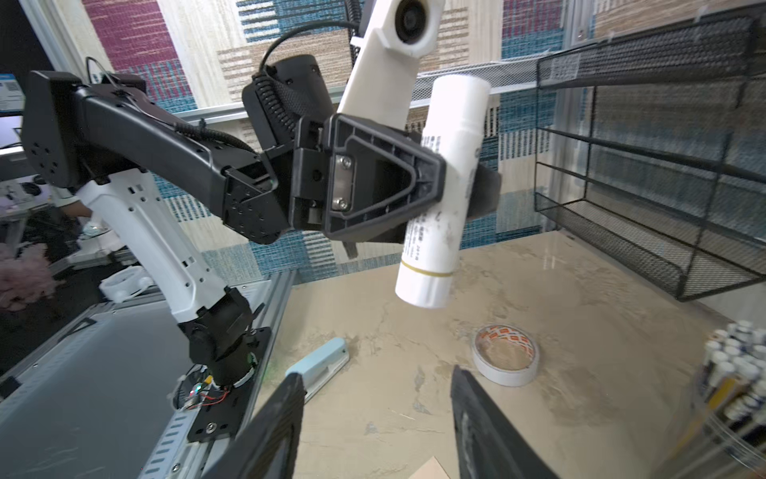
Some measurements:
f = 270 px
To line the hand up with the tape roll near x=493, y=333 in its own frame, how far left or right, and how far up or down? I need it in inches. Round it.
Aligning the claw with the tape roll near x=493, y=333 in gripper coordinates takes 7 in right and 10 in down.
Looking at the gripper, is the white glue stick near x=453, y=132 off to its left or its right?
For the white glue stick near x=453, y=132, it's right.
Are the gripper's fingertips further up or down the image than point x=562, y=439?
The gripper's fingertips are further up in the image.
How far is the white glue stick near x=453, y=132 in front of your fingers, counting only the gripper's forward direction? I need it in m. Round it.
Approx. 0.05 m.
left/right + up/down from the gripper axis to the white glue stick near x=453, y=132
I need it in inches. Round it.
Move the gripper 1 in right and 3 in up.
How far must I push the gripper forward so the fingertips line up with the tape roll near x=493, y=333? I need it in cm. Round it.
Close to 26 cm.
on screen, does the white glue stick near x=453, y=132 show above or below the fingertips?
The white glue stick near x=453, y=132 appears above the fingertips in the picture.
